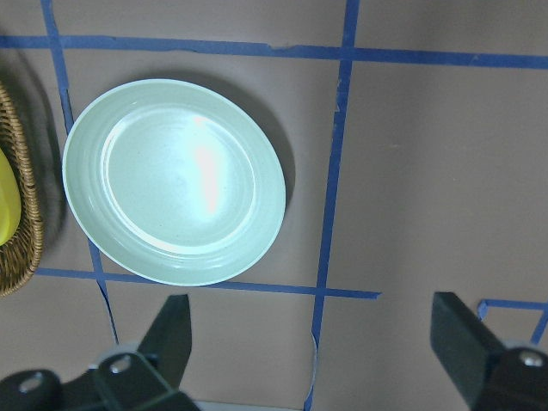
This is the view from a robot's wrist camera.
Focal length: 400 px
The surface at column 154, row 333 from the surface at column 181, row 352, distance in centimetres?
2.0 centimetres
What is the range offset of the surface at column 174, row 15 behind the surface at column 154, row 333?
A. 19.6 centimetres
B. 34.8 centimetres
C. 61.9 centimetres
A
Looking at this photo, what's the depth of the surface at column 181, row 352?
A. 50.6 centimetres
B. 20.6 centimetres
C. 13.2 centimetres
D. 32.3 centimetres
C
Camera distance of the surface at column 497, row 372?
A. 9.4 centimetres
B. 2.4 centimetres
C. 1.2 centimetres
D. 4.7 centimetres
A
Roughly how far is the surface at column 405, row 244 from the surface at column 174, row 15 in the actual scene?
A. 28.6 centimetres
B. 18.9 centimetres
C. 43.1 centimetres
A
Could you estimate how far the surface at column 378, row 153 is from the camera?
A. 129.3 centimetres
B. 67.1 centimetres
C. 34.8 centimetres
C
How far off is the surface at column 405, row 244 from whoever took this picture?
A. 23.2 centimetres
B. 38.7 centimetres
B
